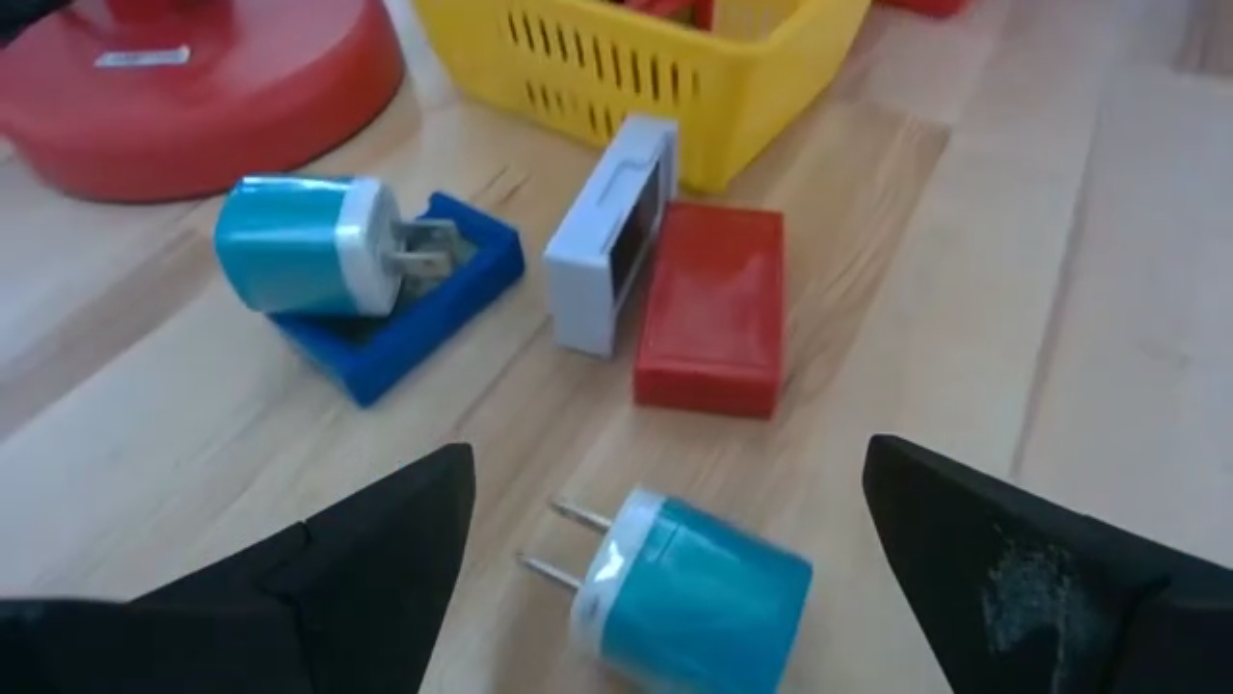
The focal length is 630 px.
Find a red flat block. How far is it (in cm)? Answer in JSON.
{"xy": [713, 307], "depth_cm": 15.6}
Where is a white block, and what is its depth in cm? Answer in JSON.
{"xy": [615, 236], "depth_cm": 15.0}
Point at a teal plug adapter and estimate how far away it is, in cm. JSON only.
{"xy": [696, 575], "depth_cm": 10.2}
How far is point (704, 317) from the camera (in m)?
0.154
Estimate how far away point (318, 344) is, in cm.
15.3
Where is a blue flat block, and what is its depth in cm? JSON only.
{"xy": [417, 307], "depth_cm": 16.1}
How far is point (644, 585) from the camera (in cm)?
10.1
